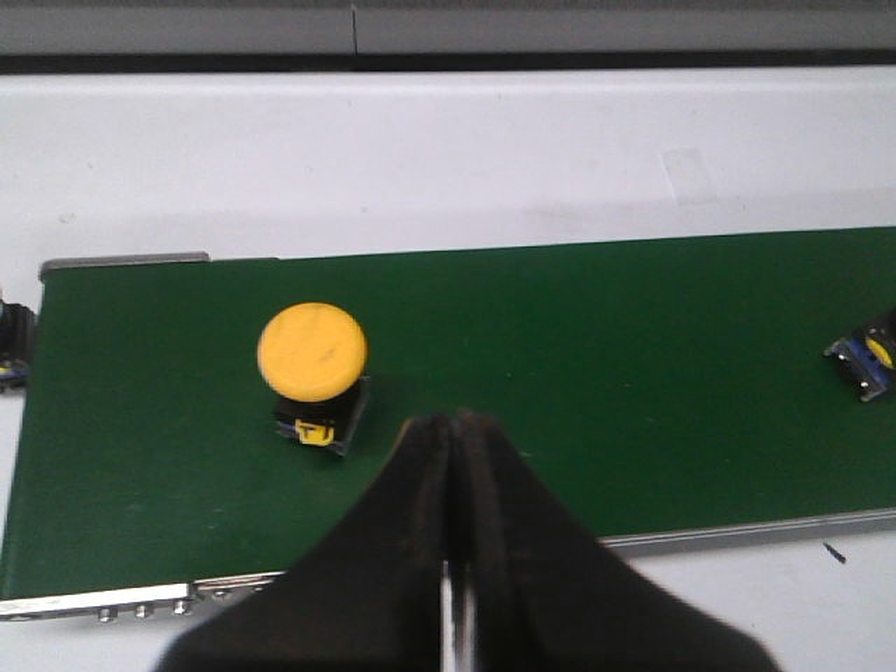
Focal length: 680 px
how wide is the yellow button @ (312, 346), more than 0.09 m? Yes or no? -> no
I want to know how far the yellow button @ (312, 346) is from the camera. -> 0.255 m
